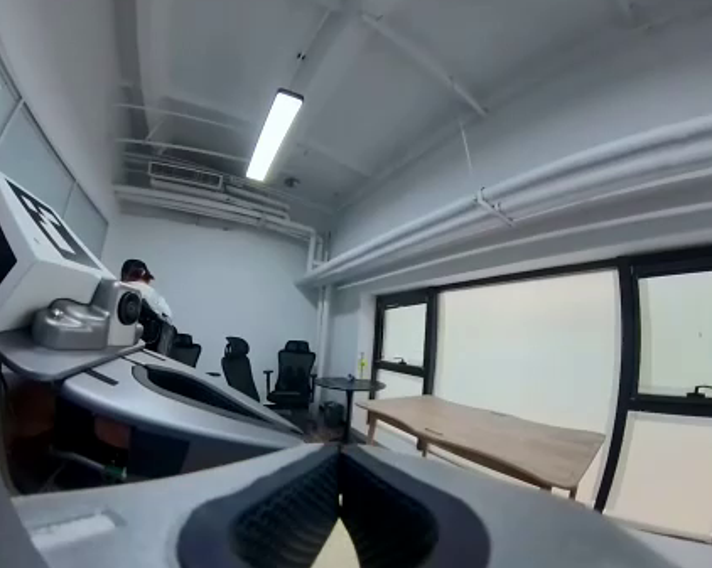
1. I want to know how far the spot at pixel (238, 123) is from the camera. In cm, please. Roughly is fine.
Close to 262 cm.
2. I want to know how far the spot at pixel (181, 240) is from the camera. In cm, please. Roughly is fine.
Close to 332 cm.
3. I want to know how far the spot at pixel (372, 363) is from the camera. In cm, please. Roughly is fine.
Close to 335 cm.
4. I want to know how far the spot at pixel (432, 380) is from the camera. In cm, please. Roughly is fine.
Close to 256 cm.
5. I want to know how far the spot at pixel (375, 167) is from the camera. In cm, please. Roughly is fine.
Close to 327 cm.
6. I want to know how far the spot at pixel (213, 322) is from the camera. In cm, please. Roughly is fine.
Close to 335 cm.
